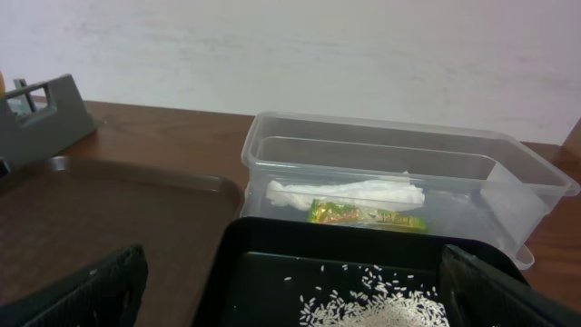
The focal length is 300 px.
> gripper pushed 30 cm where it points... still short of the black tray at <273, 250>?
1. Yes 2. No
2
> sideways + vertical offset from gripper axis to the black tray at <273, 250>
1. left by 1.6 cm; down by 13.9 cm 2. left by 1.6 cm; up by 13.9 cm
1
